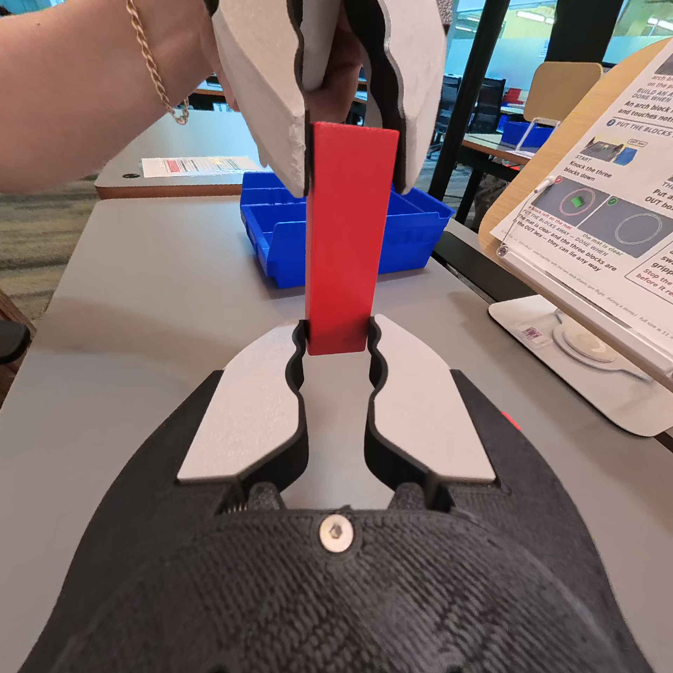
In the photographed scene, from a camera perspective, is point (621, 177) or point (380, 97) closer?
point (380, 97)

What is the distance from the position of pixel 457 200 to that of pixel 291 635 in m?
3.851

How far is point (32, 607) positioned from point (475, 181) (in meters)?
2.765

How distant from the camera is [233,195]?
2.229ft

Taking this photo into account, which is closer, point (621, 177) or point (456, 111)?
point (621, 177)

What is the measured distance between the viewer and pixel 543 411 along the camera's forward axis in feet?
0.990

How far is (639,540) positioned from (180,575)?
0.338m

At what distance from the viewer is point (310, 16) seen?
0.127 metres

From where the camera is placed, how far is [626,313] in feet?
0.804

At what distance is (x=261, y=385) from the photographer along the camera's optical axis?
0.087 metres

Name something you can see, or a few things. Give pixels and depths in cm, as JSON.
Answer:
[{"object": "stand", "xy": [600, 182], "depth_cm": 28.5}, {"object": "long red block", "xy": [344, 236], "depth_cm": 10.5}]

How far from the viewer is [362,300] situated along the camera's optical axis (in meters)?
0.121

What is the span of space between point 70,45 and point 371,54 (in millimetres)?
211

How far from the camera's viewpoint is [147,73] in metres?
0.191

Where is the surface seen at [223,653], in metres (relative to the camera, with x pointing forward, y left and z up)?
(0.038, 0.015, -0.043)

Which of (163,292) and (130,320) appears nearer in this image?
(130,320)

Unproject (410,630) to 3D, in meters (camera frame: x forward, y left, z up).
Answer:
(0.040, -0.010, -0.041)

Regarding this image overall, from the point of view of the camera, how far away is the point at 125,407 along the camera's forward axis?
0.854 ft
